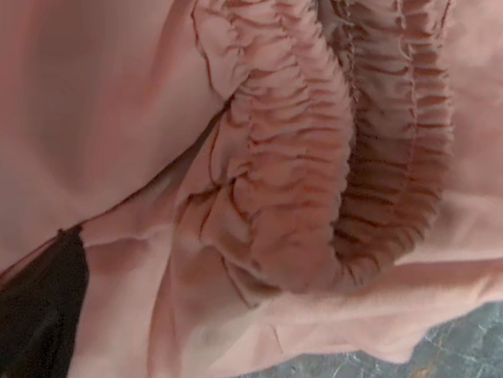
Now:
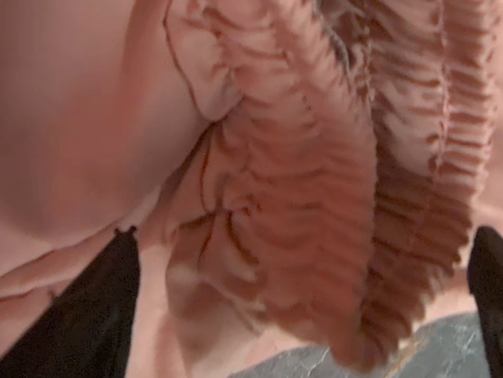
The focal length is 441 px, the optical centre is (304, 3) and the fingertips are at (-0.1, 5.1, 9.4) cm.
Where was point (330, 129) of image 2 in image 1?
[316, 90]
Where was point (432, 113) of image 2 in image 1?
[403, 102]
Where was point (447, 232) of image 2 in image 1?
[421, 205]
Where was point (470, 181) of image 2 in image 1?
[439, 159]
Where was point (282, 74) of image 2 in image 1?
[279, 41]
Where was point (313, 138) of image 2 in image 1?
[303, 100]
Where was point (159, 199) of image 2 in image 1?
[172, 179]
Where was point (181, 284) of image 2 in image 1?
[187, 250]
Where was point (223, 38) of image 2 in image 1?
[237, 21]
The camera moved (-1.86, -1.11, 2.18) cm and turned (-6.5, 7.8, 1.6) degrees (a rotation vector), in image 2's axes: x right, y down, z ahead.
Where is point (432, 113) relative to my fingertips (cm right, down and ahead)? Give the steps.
In image 1: (403, 102)
Lens distortion: small
Corrected for the turn = (403, 102) rotated by (6.5, -7.8, -1.6) degrees = (342, 47)
Parallax in x = 342 - 432 = -90 px
Pixels from centre = 342 - 304 = 38 px
Depth = (focal length · move right - pixels from centre · move ahead) / parallax = (441 · (-1.86) - 38 · 2.18) / (-90) = (-820.26 - 82.84) / (-90) = -903.1 / (-90) = 10.0 cm
Right of the camera ≈ 2.9 cm
Down from the camera ≈ 2.3 cm
Offset = (right, down, depth) - fingertips = (2.9, 2.3, 10.0) - (-0.1, 5.1, 9.4) = (3.0, -2.8, 0.6) cm
Between the fingers? no
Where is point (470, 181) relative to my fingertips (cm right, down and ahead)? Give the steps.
In image 1: (439, 159)
Lens distortion: small
Corrected for the turn = (439, 159) rotated by (6.5, -7.8, -1.6) degrees = (376, 98)
Parallax in x = 376 - 470 = -94 px
Pixels from centre = 376 - 304 = 72 px
Depth = (focal length · move right - pixels from centre · move ahead) / parallax = (441 · (-1.86) - 72 · 2.18) / (-94) = (-820.26 - 156.96) / (-94) = -977.22 / (-94) = 10.4 cm
Right of the camera ≈ 3.9 cm
Down from the camera ≈ 3.9 cm
Offset = (right, down, depth) - fingertips = (3.9, 3.9, 10.4) - (-0.1, 5.1, 9.4) = (4.0, -1.2, 1.0) cm
Between the fingers? maybe
